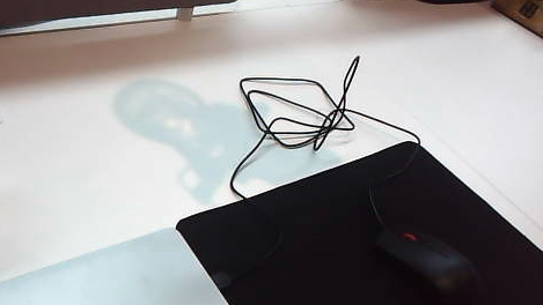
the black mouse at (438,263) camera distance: 50 cm
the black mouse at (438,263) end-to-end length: 10 cm
